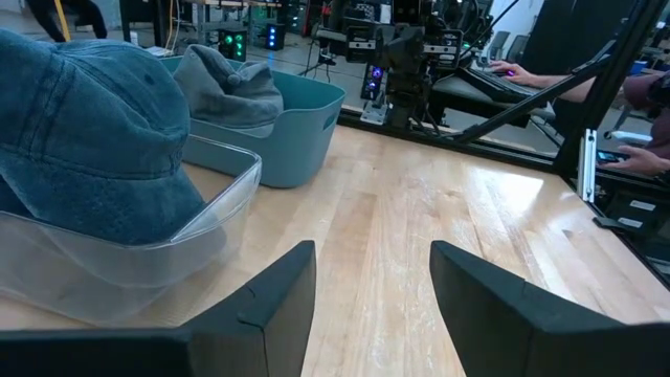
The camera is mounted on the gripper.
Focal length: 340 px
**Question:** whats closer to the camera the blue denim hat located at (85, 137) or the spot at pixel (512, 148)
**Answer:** the blue denim hat located at (85, 137)

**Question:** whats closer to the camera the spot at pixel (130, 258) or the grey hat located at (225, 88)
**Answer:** the spot at pixel (130, 258)

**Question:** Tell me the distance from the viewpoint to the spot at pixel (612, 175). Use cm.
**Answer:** approx. 71.9 cm

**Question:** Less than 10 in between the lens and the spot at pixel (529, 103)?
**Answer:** no

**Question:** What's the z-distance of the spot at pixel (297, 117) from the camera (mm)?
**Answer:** approx. 416 mm

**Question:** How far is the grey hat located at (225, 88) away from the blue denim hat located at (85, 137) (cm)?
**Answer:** approx. 27.9 cm

